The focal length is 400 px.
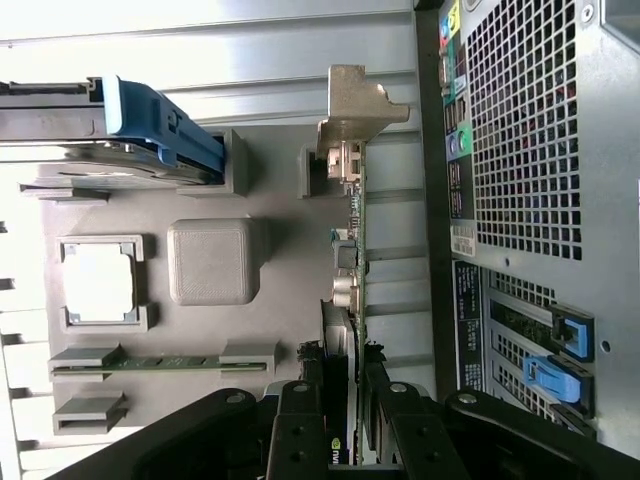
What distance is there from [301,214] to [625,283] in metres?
0.187

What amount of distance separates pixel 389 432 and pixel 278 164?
0.206 meters

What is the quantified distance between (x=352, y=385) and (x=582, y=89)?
123mm

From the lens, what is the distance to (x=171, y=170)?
17.2 centimetres

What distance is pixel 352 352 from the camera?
137mm

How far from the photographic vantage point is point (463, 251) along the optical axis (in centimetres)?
24.0

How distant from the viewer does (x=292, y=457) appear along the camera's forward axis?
7.4cm

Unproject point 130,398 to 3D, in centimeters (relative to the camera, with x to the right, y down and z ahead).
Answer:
(-13.3, 10.9, 27.6)

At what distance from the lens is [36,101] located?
0.116 meters

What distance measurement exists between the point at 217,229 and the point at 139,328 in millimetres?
169

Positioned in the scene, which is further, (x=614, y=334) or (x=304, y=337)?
(x=304, y=337)

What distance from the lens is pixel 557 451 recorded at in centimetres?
7.8

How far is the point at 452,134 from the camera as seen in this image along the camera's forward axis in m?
0.242

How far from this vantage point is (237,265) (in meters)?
0.130

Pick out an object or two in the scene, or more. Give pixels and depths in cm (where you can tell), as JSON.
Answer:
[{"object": "case grille", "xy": [525, 129], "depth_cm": 16.5}, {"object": "gpu", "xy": [352, 270]}]

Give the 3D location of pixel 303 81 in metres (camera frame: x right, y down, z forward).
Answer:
(-0.010, -0.111, 0.266)

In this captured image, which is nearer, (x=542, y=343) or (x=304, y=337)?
(x=542, y=343)

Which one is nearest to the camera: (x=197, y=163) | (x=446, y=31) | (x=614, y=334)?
(x=614, y=334)
